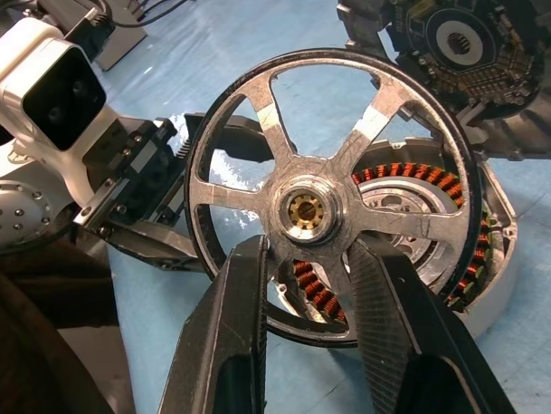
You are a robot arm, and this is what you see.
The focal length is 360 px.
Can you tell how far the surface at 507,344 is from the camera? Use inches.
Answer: around 5.1 in
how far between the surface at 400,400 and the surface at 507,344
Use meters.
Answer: around 0.090 m
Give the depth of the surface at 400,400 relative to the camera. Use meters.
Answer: around 0.065 m
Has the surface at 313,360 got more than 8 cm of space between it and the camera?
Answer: yes
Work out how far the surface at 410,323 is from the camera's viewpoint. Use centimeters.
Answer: around 6.4 cm
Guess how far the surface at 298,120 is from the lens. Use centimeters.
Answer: around 27.9 cm
